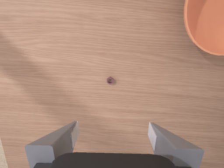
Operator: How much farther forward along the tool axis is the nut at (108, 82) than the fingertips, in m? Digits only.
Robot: 0.181
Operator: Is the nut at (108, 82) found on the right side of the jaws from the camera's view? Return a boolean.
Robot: False
